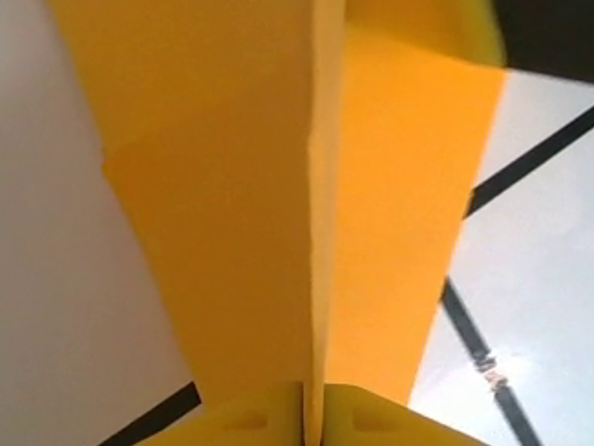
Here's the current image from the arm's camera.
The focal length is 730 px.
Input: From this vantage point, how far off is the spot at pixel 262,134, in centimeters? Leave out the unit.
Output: 12.0
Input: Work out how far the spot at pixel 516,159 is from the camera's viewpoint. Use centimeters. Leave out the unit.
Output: 14.5
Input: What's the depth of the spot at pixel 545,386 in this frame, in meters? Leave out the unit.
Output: 0.145
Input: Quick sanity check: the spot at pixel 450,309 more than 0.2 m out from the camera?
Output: no
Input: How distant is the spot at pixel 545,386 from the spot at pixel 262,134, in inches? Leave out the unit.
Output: 3.0
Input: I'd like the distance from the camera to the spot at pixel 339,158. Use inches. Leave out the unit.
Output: 5.2
